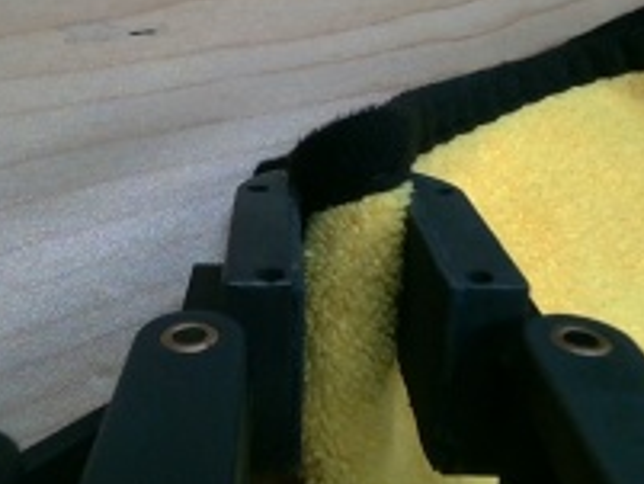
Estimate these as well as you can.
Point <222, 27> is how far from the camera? 0.134 m
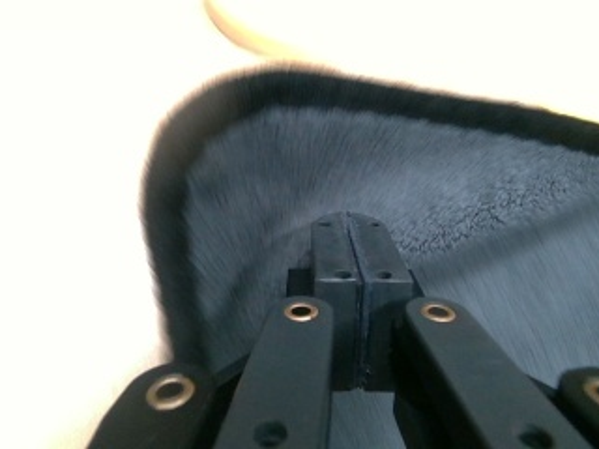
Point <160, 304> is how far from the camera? 0.099 m
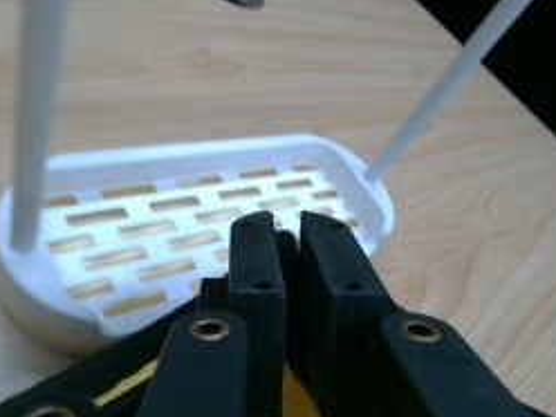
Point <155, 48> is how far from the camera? 0.272 m
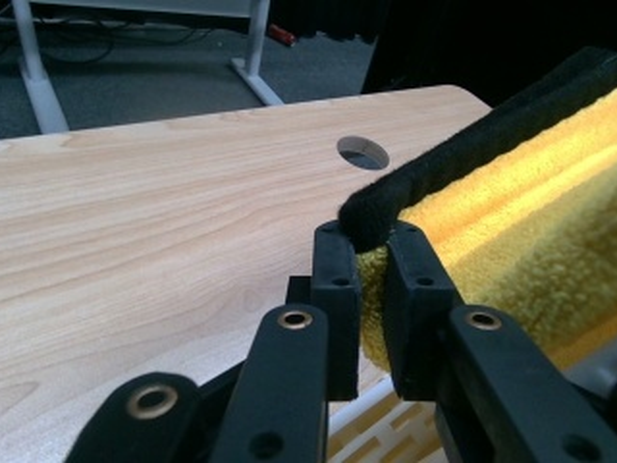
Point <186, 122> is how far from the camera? 0.340 m
